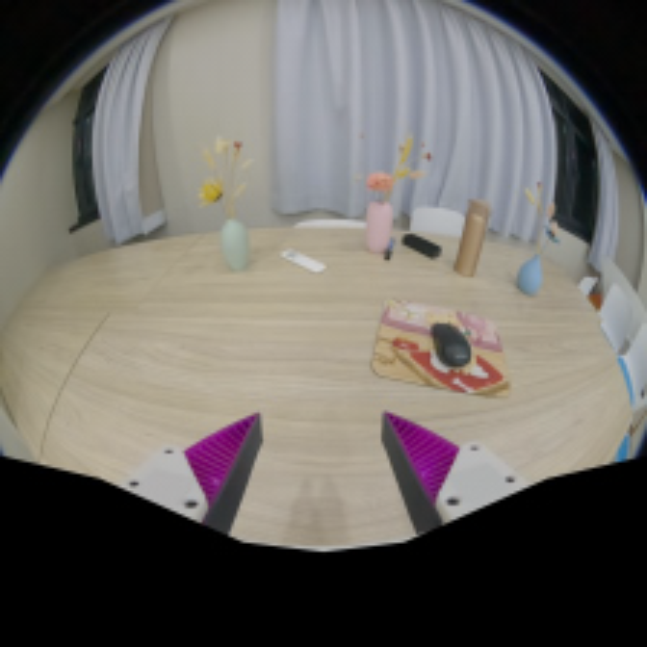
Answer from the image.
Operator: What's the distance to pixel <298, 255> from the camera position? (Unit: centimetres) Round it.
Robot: ~65 centimetres
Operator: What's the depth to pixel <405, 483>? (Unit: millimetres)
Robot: ~95 millimetres
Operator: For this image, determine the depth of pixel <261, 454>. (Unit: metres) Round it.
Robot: ~0.28 metres
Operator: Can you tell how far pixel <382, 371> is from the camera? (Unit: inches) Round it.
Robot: ~15 inches
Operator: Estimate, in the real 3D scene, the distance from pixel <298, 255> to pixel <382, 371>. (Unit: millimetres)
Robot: ~402 millimetres
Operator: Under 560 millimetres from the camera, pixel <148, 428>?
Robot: yes
